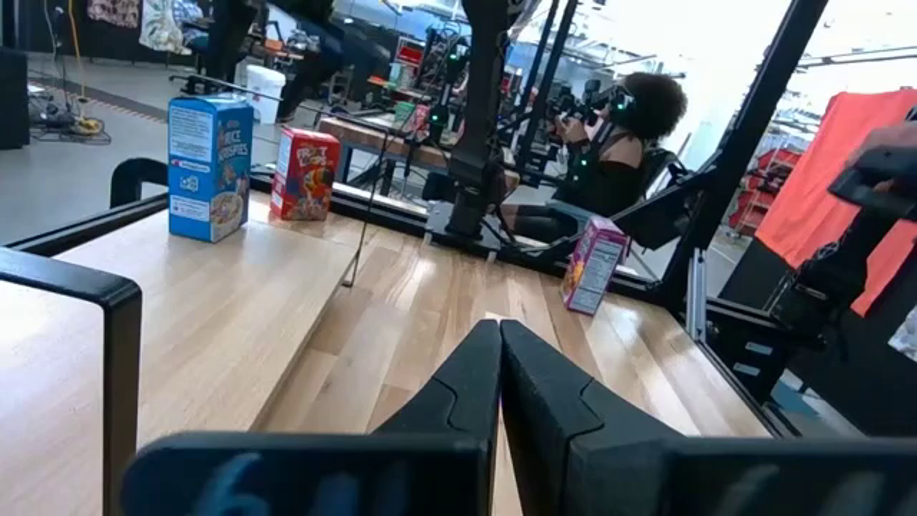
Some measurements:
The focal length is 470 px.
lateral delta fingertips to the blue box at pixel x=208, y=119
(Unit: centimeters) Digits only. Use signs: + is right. -22.4
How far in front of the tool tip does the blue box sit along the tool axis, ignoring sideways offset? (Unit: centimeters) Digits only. 30.9
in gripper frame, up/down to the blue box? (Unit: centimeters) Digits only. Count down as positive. -3.6
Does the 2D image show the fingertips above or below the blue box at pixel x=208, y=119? below
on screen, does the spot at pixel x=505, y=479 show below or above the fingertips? below
